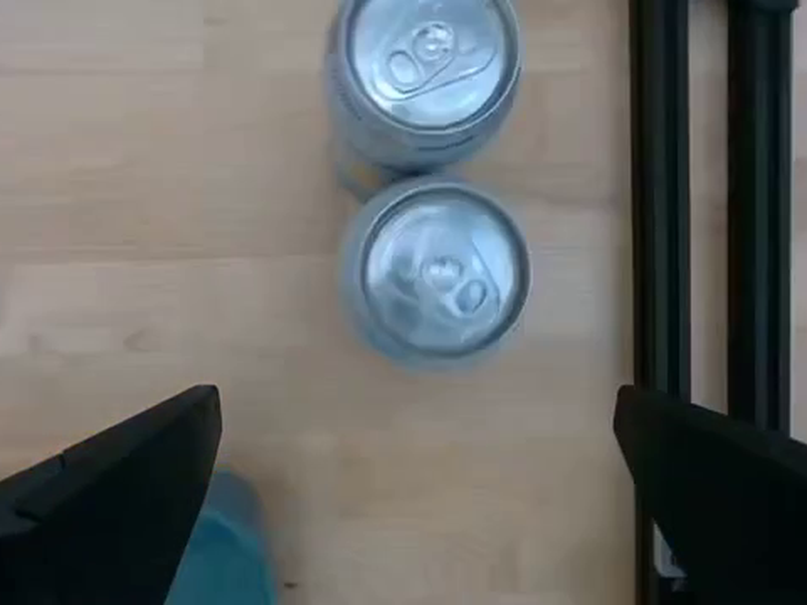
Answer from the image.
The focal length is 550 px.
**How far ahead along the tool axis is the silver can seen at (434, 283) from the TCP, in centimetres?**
Something like 6.3 cm.

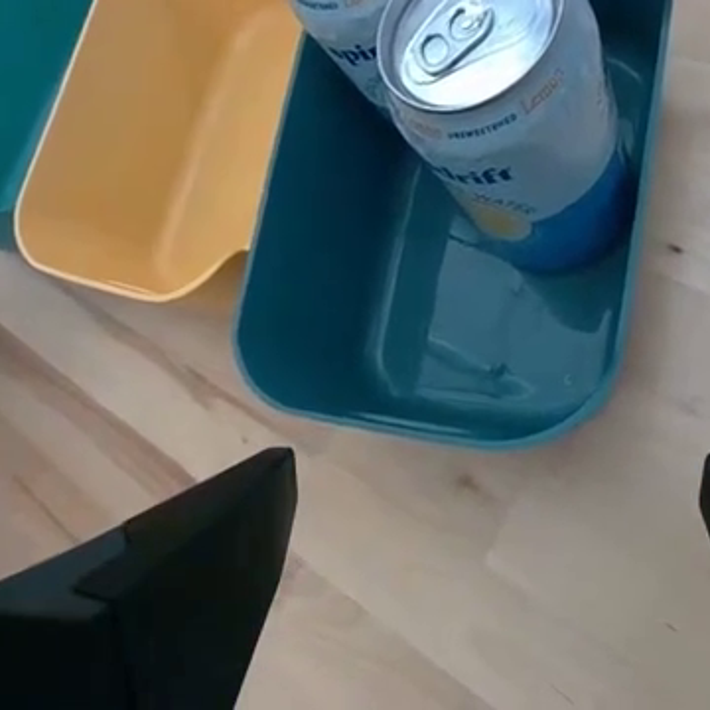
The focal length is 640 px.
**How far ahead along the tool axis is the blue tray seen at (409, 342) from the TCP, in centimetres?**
Something like 18.6 cm.

